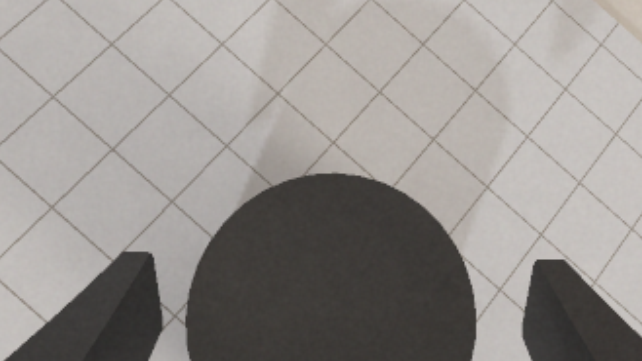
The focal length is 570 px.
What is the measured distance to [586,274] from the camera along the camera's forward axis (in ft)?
0.518

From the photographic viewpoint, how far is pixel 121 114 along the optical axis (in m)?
0.150

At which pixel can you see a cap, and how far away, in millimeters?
[330, 322], 115 millimeters

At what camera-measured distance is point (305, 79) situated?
0.159m

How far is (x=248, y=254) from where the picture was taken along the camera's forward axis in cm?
11.6

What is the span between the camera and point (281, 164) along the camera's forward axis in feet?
0.501

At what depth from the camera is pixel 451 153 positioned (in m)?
0.160
